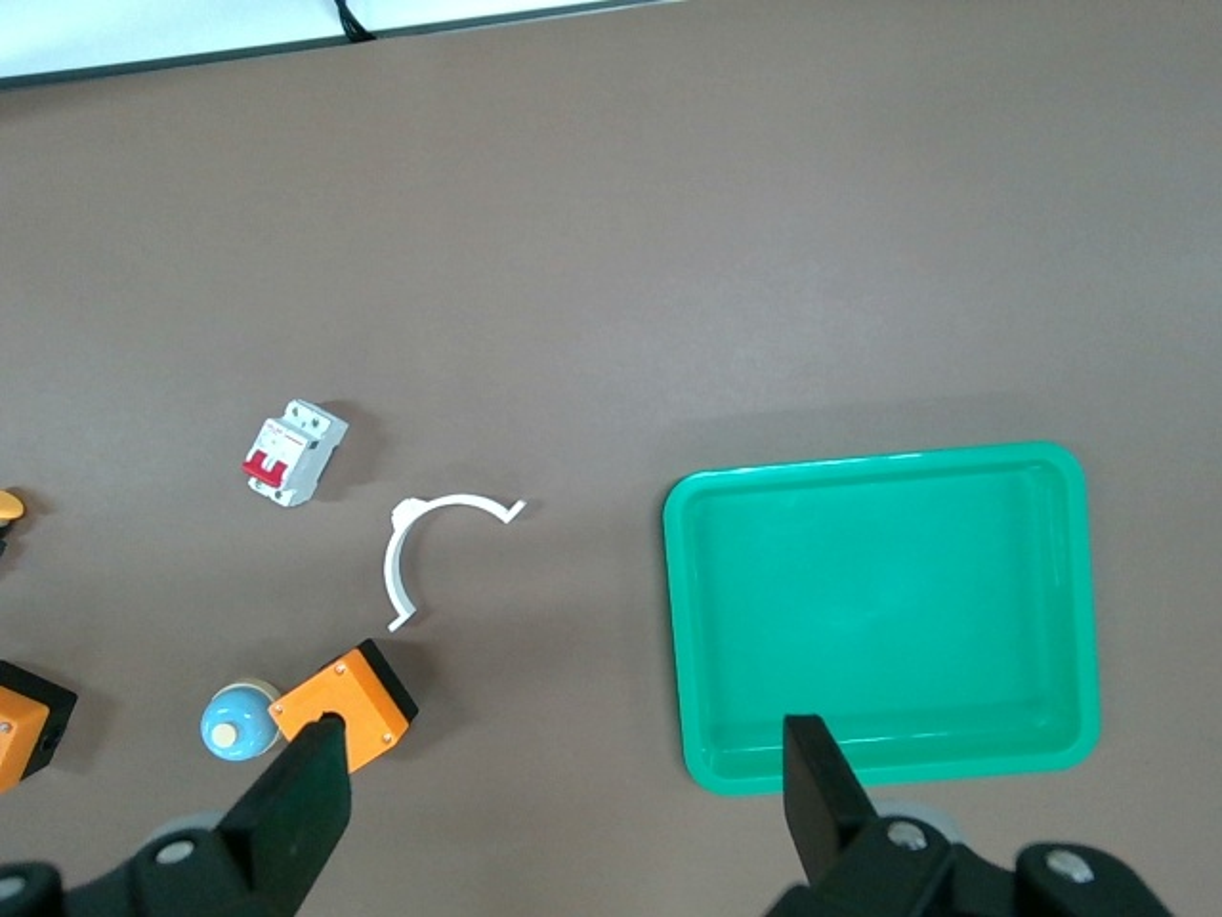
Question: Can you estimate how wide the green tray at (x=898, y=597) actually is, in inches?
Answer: 13.1 in

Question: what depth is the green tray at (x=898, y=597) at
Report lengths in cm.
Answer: 61.0 cm

